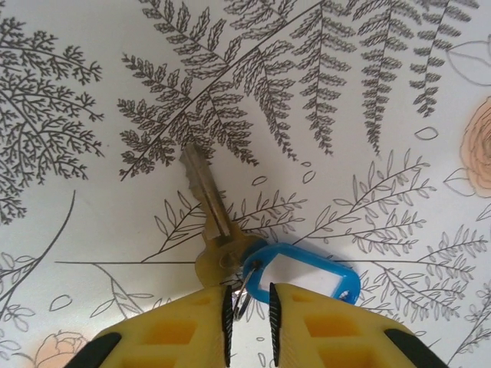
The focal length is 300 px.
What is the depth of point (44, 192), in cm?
8.3
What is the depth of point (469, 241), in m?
0.12
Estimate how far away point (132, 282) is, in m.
0.09
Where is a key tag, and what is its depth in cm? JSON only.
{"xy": [294, 264], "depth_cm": 10.5}
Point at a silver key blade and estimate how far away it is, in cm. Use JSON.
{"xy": [202, 183], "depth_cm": 9.2}
